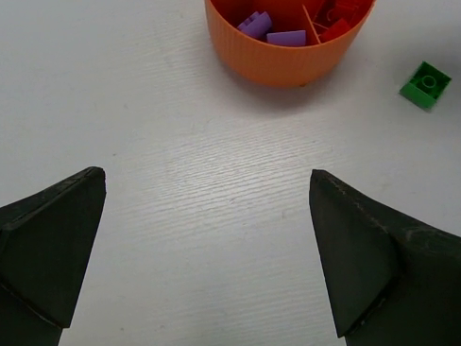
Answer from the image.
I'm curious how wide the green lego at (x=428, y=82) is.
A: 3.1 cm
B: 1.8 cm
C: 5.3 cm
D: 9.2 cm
A
